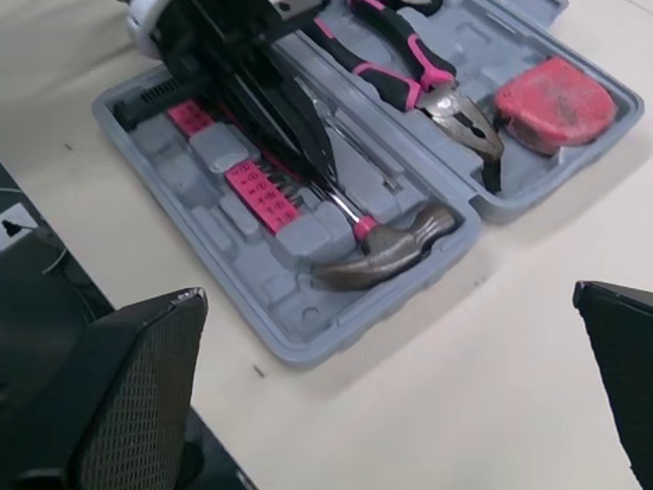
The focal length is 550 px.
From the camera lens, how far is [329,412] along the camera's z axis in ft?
0.798

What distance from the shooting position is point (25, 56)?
0.381 m

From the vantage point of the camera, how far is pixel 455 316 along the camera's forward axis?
26.7 cm

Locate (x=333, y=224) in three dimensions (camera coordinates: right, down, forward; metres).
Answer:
(0.004, -0.010, 0.279)

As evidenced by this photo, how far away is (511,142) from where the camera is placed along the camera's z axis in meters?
0.313

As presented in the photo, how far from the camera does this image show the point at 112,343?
74 millimetres

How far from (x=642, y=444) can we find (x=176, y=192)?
0.259m

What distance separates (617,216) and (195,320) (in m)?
0.272

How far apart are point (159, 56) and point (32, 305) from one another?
0.225 meters

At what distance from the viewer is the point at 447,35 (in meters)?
0.357

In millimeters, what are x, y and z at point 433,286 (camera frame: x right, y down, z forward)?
(55, 21, 277)

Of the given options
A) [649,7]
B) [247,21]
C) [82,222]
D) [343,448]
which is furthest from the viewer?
[649,7]

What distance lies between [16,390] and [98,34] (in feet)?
0.861

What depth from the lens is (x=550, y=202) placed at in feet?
0.995

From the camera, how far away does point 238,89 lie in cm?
28.2

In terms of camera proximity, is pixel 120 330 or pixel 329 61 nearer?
pixel 120 330

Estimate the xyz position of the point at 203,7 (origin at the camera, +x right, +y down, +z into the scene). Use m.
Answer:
(-0.058, -0.112, 0.262)

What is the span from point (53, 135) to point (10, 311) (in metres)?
0.136

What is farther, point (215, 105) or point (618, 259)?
point (215, 105)

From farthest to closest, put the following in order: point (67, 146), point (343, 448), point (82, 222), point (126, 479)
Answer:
point (67, 146) > point (82, 222) > point (343, 448) > point (126, 479)

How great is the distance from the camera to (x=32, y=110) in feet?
1.149

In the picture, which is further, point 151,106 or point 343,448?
point 151,106
